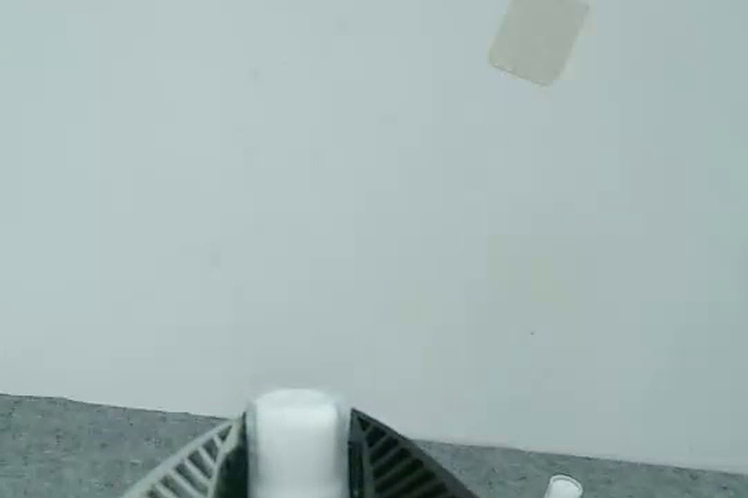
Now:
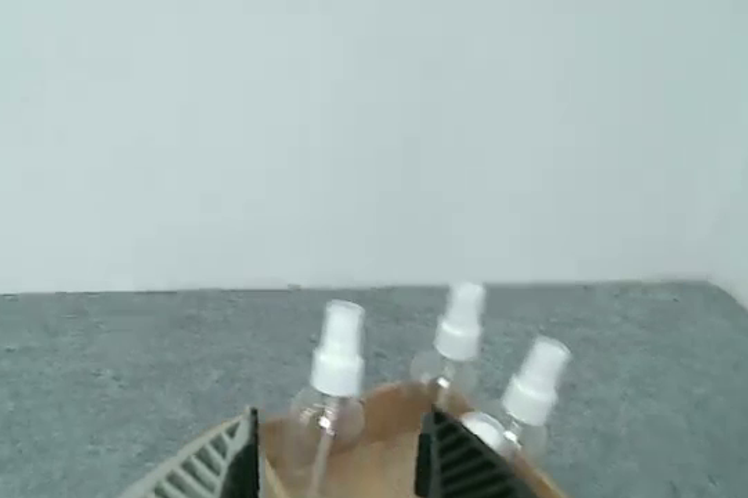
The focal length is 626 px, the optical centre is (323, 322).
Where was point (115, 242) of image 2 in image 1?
[197, 364]
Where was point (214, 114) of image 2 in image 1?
[308, 268]
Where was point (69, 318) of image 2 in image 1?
[144, 430]
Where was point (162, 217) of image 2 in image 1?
[243, 348]
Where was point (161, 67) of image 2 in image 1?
[270, 226]
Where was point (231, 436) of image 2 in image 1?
on the gripper
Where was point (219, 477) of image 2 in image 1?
on the gripper
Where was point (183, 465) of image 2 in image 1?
on the gripper
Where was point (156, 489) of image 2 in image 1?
on the gripper
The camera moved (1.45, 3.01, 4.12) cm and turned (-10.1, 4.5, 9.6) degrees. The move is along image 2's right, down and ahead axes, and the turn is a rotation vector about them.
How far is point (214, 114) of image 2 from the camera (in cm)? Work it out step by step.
In image 1: (308, 268)
Lens distortion: small
With the camera's turn undone = (308, 268) rotated by (10.1, -4.5, -9.6) degrees = (239, 161)
Shift in y = 161 − 114 = 47 px
Pixels from centre = 161 − 322 = -161 px
Depth = (focal length × move down − pixels from centre × move ahead) ÷ shift = (626 × 3.01 − (-161) × 4.12) ÷ 47 = (1884.26 − (-663.32)) ÷ 47 = 2547.58 ÷ 47 = 54.2 cm
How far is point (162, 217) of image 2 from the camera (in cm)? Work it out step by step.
In image 1: (243, 348)
Lens distortion: small
With the camera's turn undone = (243, 348) rotated by (10.1, -4.5, -9.6) degrees = (188, 255)
Shift in y = 255 − 217 = 38 px
Pixels from centre = 255 − 322 = -67 px
Depth = (focal length × move down − pixels from centre × move ahead) ÷ shift = (626 × 3.01 − (-67) × 4.12) ÷ 38 = (1884.26 − (-276.04)) ÷ 38 = 2160.3 ÷ 38 = 56.9 cm
